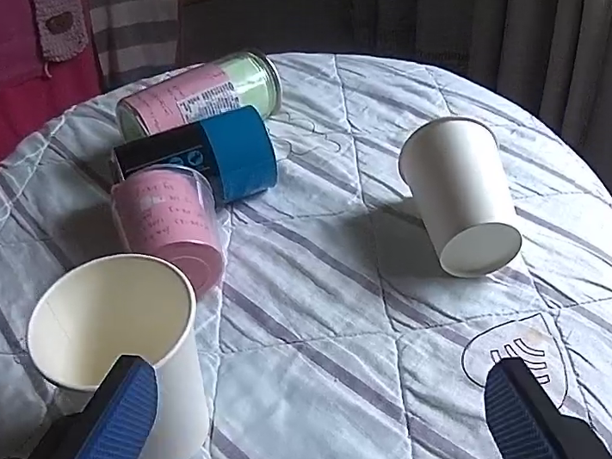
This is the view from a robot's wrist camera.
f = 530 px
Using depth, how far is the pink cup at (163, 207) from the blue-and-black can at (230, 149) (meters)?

Roughly 0.076 meters.

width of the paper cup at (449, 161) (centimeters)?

Roughly 5.7 centimeters.

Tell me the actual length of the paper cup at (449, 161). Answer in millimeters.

Roughly 103 millimeters.

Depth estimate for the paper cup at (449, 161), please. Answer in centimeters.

Roughly 31.7 centimeters.

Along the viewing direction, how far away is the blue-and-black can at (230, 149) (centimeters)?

Roughly 35.4 centimeters.

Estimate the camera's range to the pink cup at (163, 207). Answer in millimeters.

Roughly 299 millimeters.

